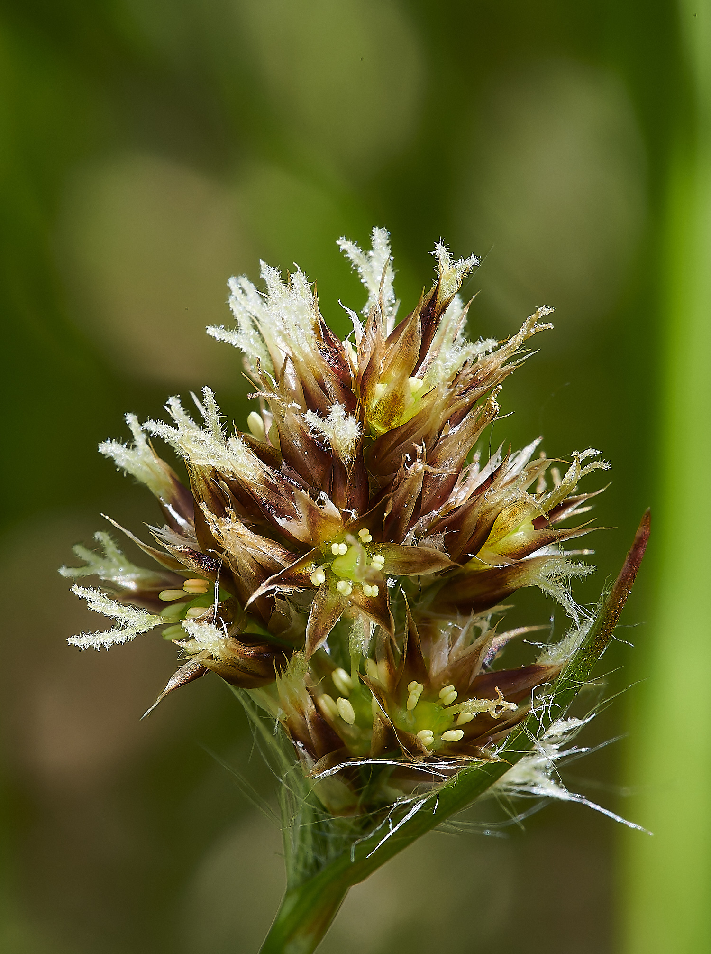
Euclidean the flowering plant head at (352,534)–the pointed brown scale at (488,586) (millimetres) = 4
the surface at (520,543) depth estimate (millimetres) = 23
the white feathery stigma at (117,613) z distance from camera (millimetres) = 22
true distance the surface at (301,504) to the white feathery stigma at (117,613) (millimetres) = 5
